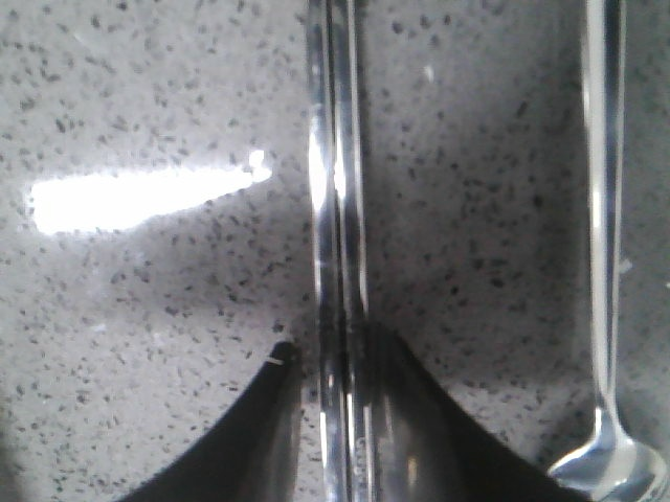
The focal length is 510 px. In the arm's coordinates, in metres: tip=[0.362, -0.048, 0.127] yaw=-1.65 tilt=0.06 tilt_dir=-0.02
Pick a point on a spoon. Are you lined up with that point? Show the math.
Spoon: pixel (615, 468)
Going straight down, the gripper lands at: (344, 356)
Offset right in the image ≈ 0.070 m
Offset up in the image ≈ -0.034 m
Image right, in the arm's axes = (cos(yaw), sin(yaw)) = (cos(-1.65), sin(-1.65)) = (-0.079, -0.997)
Image up, in the arm's axes = (-sin(yaw), cos(yaw)) = (0.997, -0.079)
Move = offset right × image right + offset up × image up = 0.070 × (-0.079, -0.997) + (-0.034) × (0.997, -0.079) = (-0.039, -0.067) m
New position = tip + move = (0.362, -0.048) + (-0.039, -0.067) = (0.323, -0.115) m
Length of the move = √((-0.039)² + (-0.067)²) = 0.078 m
Lined up (within 0.02 m)? 0.078 ≥ 0.02, so no
